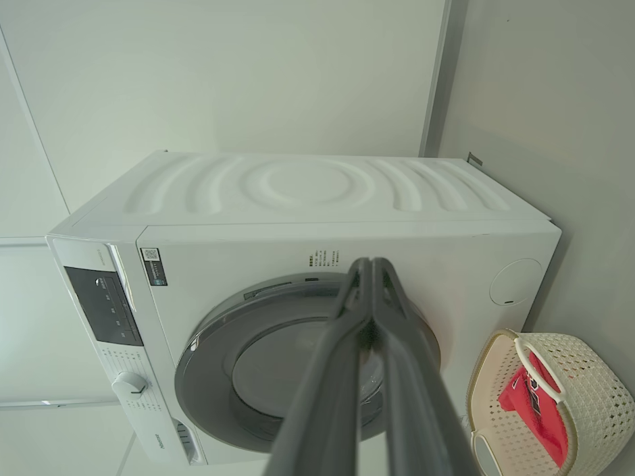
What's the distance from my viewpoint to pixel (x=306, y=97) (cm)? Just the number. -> 96.6
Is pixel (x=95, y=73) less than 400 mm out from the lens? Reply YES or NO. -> NO
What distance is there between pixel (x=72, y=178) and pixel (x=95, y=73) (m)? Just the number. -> 0.293
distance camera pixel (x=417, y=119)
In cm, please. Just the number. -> 101.8
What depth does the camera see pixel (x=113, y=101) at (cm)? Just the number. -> 91.7
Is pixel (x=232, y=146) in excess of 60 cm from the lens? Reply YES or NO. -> YES
